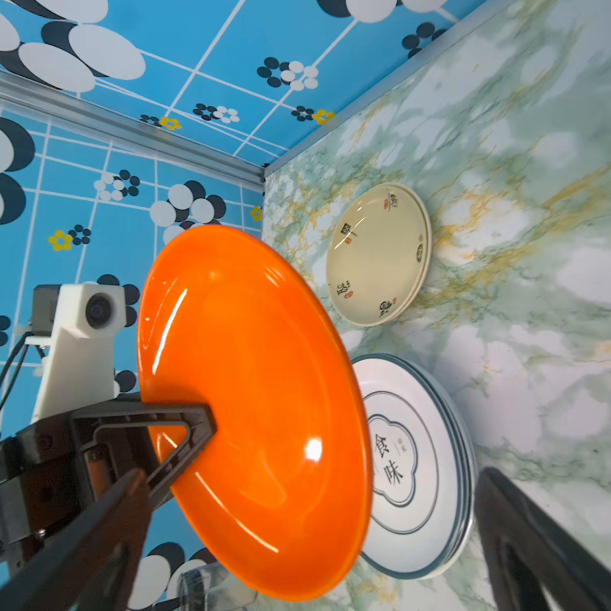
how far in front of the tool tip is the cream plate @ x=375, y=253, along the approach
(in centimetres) 31.8
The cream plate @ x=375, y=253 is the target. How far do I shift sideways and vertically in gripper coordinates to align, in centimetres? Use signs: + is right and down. 8.1, 5.8
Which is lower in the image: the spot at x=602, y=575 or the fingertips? the spot at x=602, y=575
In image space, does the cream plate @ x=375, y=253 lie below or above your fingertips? above
